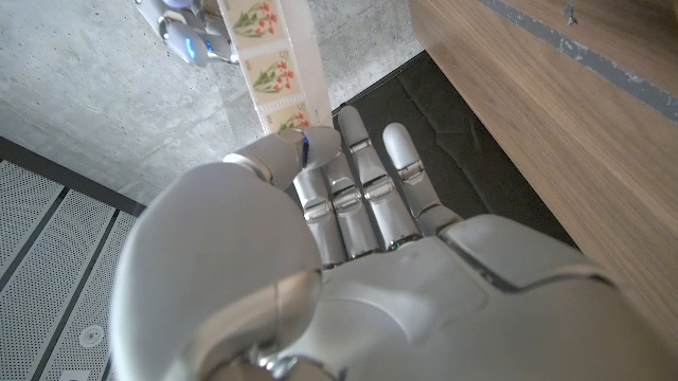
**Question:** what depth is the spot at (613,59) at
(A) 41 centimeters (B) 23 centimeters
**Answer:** (B)

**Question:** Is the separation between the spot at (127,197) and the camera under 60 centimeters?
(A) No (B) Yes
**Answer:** (A)

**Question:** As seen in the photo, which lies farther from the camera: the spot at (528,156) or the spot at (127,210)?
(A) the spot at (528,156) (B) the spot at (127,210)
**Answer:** (B)

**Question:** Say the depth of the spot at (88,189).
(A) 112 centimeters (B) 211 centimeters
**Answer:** (A)

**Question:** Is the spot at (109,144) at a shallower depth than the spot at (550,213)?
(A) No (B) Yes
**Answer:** (A)

